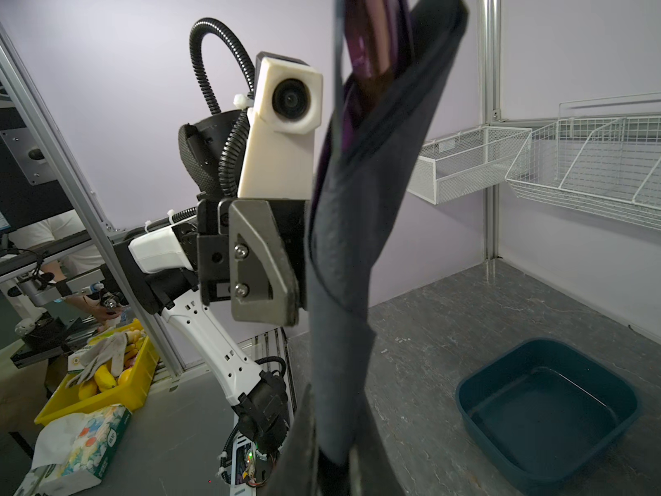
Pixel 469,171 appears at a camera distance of 64 centimeters.
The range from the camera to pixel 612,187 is 55 centimeters.
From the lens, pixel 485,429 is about 49 centimeters away.
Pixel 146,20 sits 54 centimeters from the camera.
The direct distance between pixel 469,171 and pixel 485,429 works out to 49 centimeters.
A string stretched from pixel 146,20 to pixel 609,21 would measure 87 centimeters.
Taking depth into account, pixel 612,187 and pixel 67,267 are 124 centimeters apart.
